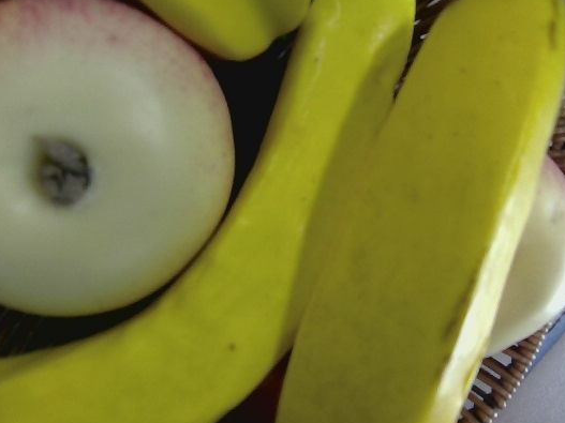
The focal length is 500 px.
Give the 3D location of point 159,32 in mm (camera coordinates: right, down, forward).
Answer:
(-28, -41, 113)

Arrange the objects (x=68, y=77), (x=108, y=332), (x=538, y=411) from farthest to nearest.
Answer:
(x=538, y=411) > (x=108, y=332) > (x=68, y=77)

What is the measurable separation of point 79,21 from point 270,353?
86 millimetres

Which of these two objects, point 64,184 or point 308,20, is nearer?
point 64,184

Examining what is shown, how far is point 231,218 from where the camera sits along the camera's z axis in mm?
123

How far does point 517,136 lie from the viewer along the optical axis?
105 mm

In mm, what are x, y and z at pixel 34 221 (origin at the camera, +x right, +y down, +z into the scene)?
(-51, 2, 103)

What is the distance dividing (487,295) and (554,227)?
5.3 centimetres

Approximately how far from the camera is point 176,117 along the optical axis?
4.32 inches

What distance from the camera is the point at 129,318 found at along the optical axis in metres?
0.12

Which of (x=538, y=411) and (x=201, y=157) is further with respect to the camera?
(x=538, y=411)

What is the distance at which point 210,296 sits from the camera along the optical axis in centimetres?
11.8

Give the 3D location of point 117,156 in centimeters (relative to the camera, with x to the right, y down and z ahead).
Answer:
(-3.5, -1.2, 10.5)

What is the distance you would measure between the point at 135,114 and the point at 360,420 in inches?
3.20

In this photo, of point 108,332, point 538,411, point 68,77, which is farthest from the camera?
point 538,411

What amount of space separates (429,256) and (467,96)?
0.04m

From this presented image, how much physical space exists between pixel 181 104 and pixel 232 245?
3.5cm

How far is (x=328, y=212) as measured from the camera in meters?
0.12

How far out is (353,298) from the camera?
0.11m

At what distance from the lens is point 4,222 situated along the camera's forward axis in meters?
0.10

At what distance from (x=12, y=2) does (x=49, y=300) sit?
2.51 inches

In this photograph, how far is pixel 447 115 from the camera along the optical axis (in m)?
0.11

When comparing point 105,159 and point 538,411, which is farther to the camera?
point 538,411
